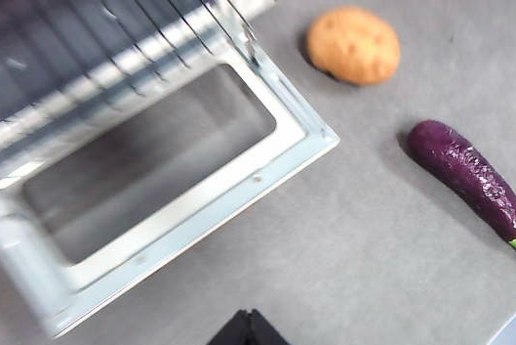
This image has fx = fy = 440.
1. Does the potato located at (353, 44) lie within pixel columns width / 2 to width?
yes
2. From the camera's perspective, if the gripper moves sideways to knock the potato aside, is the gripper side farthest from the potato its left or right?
left
